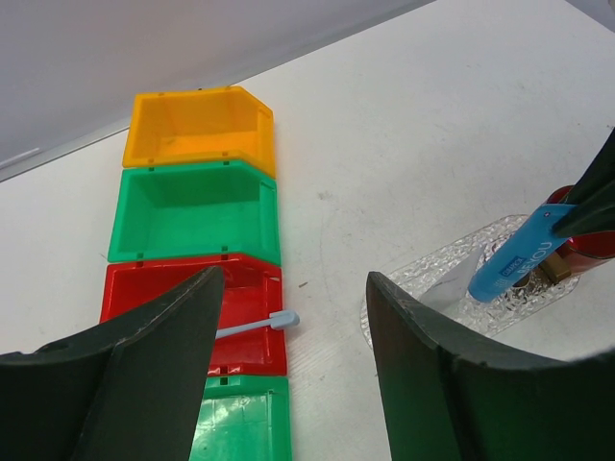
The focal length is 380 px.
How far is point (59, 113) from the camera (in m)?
0.554
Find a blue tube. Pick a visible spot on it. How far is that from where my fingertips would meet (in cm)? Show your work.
Where the fingertips would meet: pixel (292, 278), depth ≈ 14.9 cm
Blue tube: pixel (532, 242), depth ≈ 27.4 cm
Forward = object depth - fingertip depth = 27.4 - 14.9 = 12.5 cm
Right of the fingertips ≈ 17.1 cm
Down from the fingertips ≈ -1.1 cm
Total distance = √(forward² + right² + down²) = √(12.5² + 17.1² + (-1.1)²) = 21.2 cm
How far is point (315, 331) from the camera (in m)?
0.435
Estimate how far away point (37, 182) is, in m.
0.539
